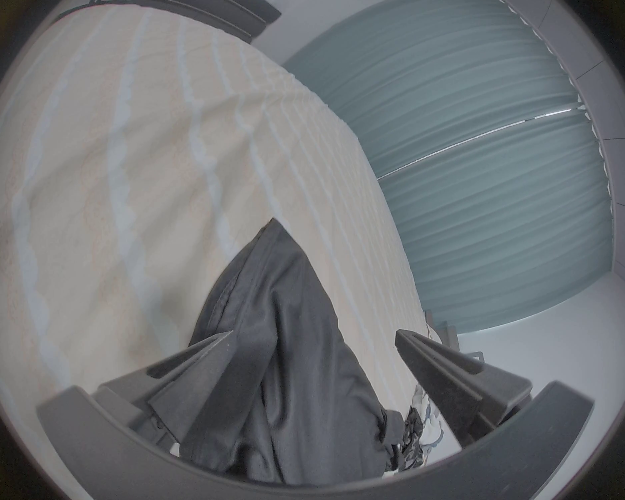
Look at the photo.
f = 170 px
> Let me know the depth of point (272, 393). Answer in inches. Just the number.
4.7
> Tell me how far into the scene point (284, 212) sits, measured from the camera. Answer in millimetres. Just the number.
207
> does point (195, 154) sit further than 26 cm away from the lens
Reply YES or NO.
NO
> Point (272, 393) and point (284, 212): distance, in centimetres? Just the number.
18.9
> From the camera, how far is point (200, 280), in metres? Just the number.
0.110
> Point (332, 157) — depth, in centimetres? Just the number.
42.9
